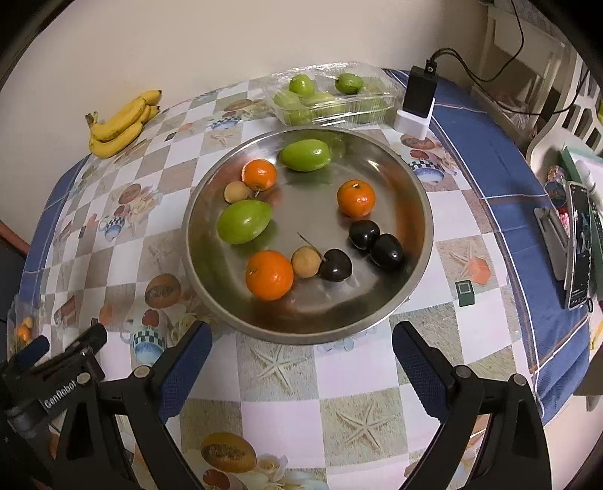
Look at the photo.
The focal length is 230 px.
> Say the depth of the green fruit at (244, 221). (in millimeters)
Its depth is about 200 millimeters.
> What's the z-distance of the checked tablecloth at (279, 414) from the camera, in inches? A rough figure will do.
The depth is 6 inches.
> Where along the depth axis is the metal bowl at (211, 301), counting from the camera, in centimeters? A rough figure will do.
I'd estimate 17 centimeters.
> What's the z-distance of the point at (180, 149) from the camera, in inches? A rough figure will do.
12 inches or so.
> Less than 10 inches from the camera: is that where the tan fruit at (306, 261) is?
yes
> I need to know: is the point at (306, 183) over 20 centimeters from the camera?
yes
